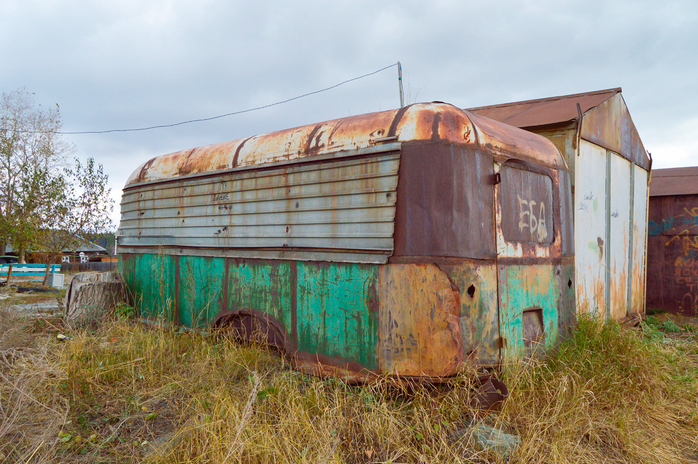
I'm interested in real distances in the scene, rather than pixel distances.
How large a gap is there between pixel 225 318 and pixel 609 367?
3478 millimetres

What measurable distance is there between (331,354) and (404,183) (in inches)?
57.0

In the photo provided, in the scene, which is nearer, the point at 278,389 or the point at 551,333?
the point at 278,389

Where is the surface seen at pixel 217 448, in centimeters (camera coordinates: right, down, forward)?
(-74, 121, 271)

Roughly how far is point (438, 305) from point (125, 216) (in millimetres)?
4813

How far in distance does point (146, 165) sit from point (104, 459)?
402 cm

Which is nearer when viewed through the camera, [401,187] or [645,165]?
[401,187]

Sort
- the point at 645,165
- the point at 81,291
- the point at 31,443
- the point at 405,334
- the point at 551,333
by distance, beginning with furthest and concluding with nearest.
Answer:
the point at 645,165 > the point at 81,291 > the point at 551,333 > the point at 405,334 > the point at 31,443

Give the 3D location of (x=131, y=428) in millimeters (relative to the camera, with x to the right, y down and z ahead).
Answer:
(-1468, 1323, 3264)

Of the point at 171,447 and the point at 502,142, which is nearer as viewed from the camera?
the point at 171,447

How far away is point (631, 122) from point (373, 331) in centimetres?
629

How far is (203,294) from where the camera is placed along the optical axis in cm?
503

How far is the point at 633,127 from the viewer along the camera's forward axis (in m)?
7.62

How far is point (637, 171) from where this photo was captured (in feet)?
25.5

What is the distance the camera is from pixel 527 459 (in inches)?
111

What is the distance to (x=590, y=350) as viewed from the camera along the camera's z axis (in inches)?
164

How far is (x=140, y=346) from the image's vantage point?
4.46m

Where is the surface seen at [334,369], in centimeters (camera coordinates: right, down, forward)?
(-11, 106, 375)

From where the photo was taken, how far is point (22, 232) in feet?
44.2

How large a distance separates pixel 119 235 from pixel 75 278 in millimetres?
764

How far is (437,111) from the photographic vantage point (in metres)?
3.56

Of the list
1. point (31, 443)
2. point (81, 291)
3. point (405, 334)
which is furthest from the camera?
point (81, 291)

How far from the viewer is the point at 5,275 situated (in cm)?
1506
